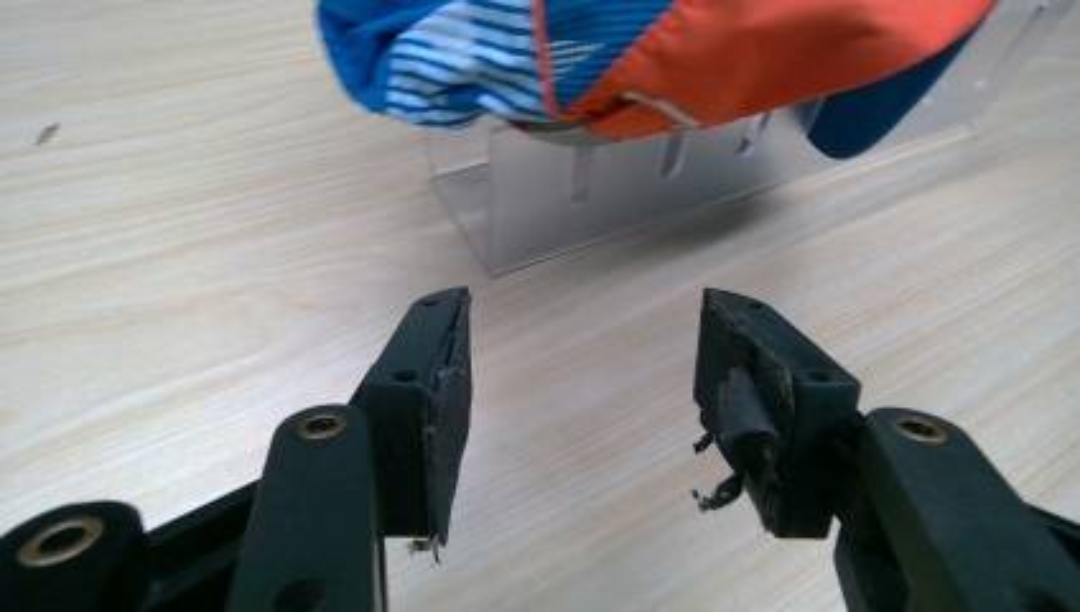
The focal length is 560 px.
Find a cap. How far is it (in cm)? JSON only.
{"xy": [663, 49], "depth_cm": 10.9}
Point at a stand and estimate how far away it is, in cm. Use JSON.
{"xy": [599, 192], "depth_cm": 20.1}
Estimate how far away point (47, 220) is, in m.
0.21
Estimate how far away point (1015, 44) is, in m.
0.26
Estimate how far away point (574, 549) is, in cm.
15.6
